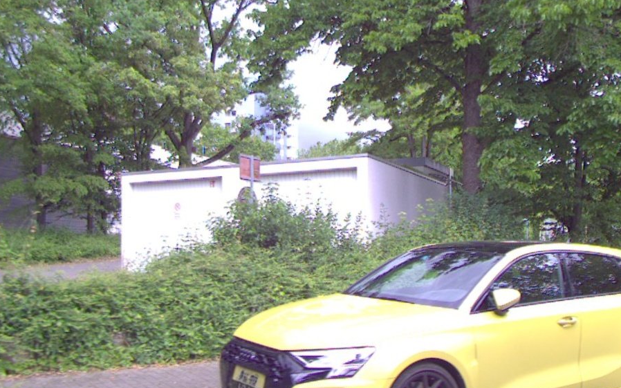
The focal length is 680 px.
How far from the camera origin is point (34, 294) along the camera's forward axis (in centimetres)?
712

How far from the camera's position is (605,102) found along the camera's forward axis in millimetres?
11417

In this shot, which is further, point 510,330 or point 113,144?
point 113,144

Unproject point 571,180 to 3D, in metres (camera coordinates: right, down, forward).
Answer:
(7.62, -0.36, 20.26)

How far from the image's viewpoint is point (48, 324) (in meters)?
7.00

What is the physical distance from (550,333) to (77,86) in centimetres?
2063

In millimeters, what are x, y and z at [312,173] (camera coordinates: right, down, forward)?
(44, -411, 15091)

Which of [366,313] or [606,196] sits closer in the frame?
[366,313]

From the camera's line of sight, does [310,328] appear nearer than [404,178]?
Yes

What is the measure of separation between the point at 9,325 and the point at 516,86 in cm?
1024

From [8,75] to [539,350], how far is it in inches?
742

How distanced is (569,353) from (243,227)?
5396 millimetres

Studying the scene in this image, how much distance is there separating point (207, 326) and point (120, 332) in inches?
40.2

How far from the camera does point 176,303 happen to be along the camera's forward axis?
8.03 m

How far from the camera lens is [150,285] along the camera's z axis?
26.9 feet

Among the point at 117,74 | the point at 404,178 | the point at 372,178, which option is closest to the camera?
the point at 372,178

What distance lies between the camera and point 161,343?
758 cm

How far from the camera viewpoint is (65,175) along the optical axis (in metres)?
25.4

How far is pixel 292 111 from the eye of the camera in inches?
1330

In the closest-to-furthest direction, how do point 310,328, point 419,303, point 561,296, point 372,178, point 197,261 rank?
point 310,328
point 419,303
point 561,296
point 197,261
point 372,178

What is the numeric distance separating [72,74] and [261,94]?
12.9 m

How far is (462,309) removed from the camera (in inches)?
185

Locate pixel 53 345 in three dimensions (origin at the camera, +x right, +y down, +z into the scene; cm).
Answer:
(-269, 152, 695)
